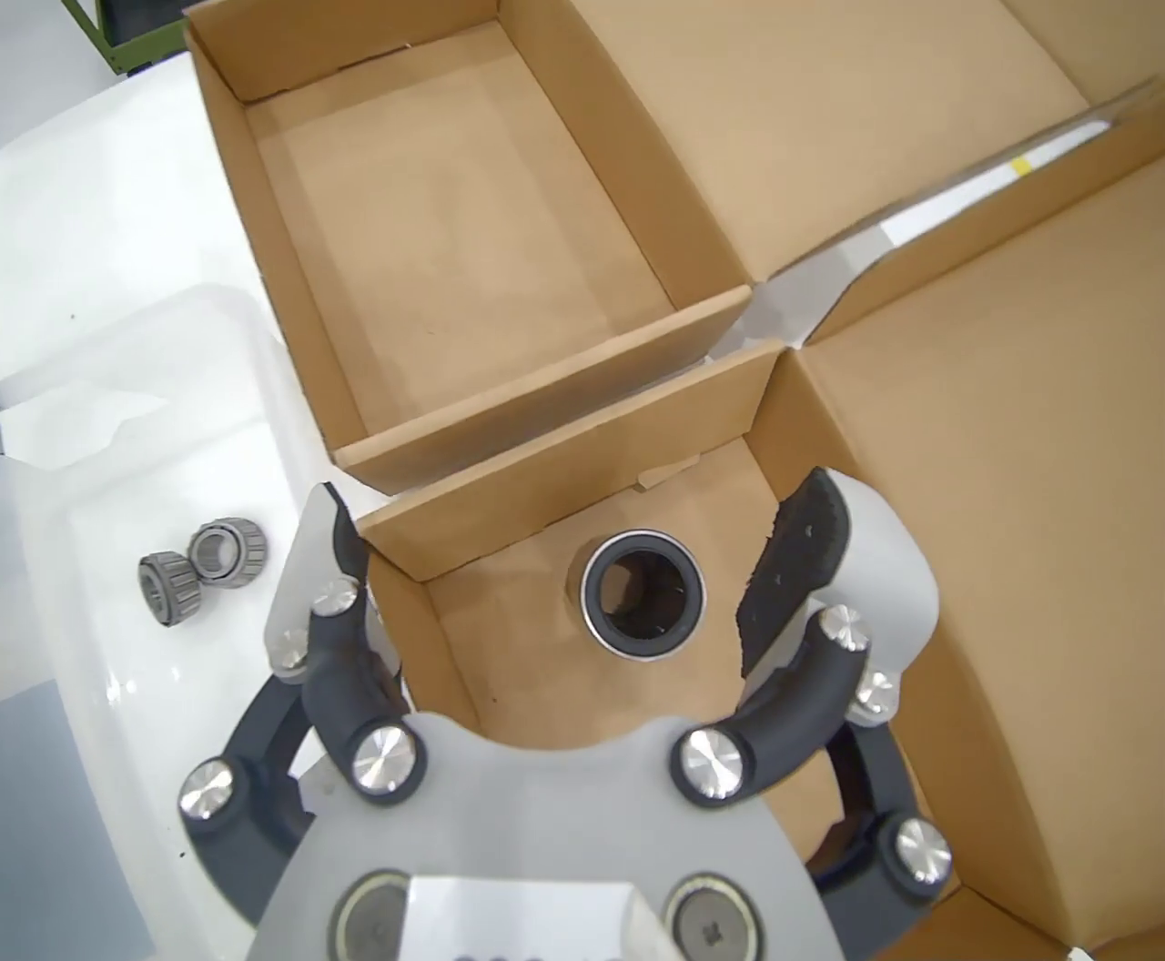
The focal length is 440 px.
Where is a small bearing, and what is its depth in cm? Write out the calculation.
Location: (228, 549)
Edge pixels: (227, 518), (227, 587)
Apparent size = 587 - 518 = 69 px
Real size ≈ 3.6 cm
Distance = focal length · real size / apparent size = 440 · 3.6 / 69 = 23.0 cm
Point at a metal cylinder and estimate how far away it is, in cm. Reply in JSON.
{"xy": [637, 591], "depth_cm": 22.6}
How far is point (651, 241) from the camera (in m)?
0.26
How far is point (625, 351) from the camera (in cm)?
19.6
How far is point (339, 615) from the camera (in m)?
0.08
